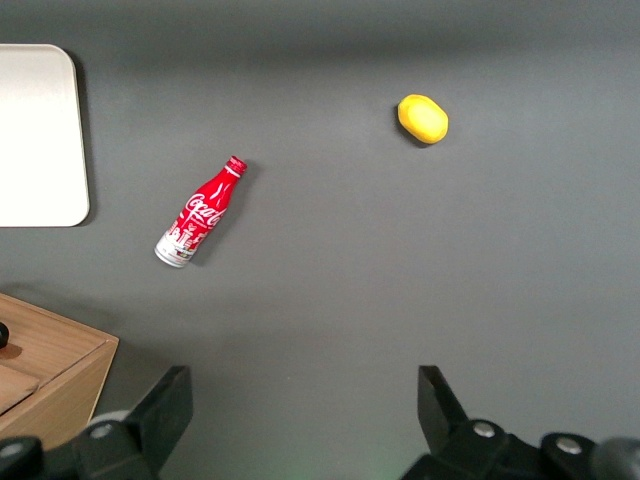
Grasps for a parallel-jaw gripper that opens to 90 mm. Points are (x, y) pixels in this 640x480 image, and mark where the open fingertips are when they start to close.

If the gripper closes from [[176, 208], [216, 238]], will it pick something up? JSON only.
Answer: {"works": true}

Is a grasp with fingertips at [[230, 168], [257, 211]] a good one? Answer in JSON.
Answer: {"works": false, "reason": "finger_hits_object"}

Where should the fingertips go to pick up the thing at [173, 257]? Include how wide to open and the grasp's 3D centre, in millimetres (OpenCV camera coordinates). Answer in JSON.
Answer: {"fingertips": [[186, 196], [225, 224]], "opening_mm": 72, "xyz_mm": [-184, -47, 598]}

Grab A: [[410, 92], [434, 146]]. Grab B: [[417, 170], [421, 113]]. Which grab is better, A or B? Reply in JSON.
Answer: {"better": "A", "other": "finger_hits_object"}

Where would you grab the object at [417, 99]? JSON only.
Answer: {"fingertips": [[404, 138], [437, 101]]}

